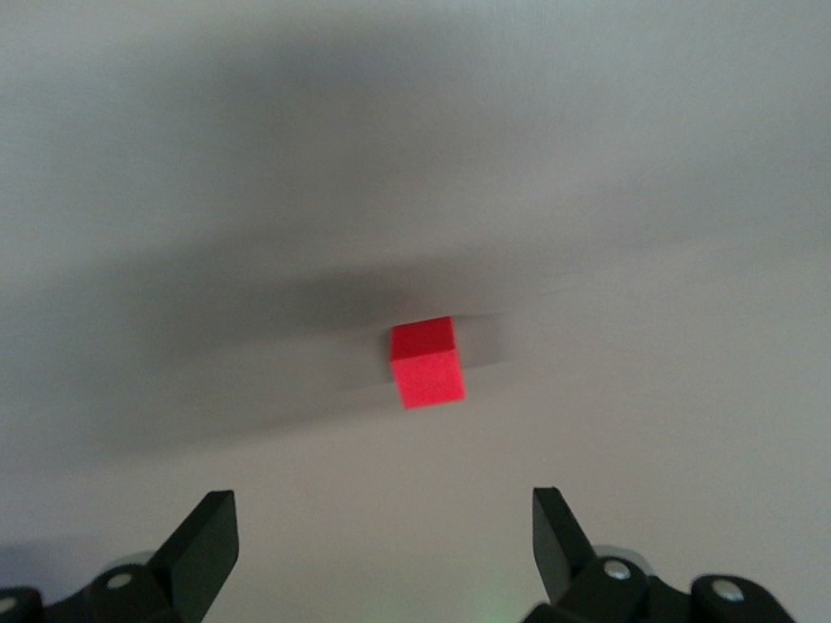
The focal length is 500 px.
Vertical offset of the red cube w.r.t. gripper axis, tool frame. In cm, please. In the tool frame, the up-or-down offset from the tool line to the red cube is 2.2cm up.
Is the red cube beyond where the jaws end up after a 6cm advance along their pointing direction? yes
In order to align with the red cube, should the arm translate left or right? In this image, the red cube sits on the gripper's right.
